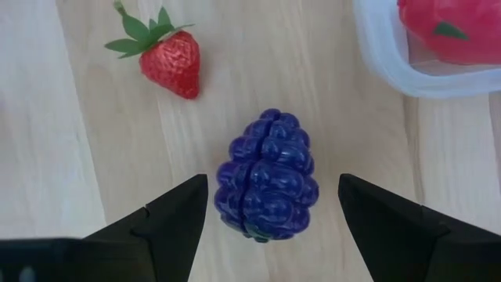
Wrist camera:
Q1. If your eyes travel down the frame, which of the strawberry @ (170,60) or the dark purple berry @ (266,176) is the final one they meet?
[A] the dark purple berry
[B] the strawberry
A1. A

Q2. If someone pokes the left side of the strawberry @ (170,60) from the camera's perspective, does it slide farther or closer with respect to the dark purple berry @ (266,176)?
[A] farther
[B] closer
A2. B

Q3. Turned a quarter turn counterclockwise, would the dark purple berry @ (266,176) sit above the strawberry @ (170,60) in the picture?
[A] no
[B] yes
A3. B

